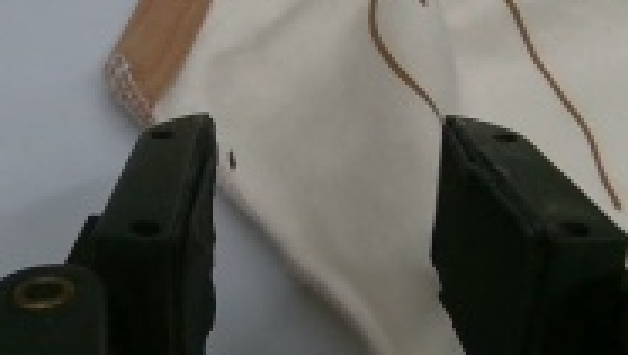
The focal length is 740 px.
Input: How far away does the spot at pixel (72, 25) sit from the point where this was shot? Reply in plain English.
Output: In this image, the depth of the spot at pixel (72, 25) is roughly 14.7 centimeters.
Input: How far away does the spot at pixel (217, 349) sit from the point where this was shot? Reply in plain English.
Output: In this image, the depth of the spot at pixel (217, 349) is roughly 12.3 centimeters.
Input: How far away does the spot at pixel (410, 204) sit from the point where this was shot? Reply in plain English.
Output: In this image, the depth of the spot at pixel (410, 204) is roughly 12.6 centimeters.
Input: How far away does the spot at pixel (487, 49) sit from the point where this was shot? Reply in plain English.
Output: In this image, the depth of the spot at pixel (487, 49) is roughly 16.0 centimeters.
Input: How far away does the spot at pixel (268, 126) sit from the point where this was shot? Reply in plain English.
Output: In this image, the depth of the spot at pixel (268, 126) is roughly 14.3 centimeters.
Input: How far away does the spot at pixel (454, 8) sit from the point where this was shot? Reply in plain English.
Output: In this image, the depth of the spot at pixel (454, 8) is roughly 16.4 centimeters.
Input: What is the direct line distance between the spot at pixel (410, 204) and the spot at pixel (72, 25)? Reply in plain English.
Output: The direct distance between the spot at pixel (410, 204) and the spot at pixel (72, 25) works out to 7.8 centimeters.
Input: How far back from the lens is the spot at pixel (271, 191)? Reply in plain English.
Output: From the look of it, the spot at pixel (271, 191) is 13.6 centimeters from the camera.
